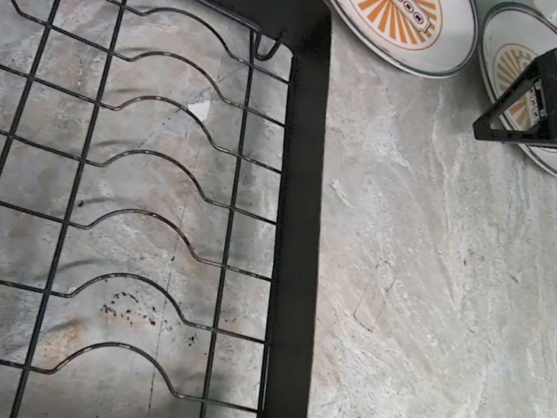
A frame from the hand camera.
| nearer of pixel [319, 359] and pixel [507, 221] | Pixel [319, 359] |
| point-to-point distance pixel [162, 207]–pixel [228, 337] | 0.08 m |
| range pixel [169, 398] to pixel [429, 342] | 0.20 m |
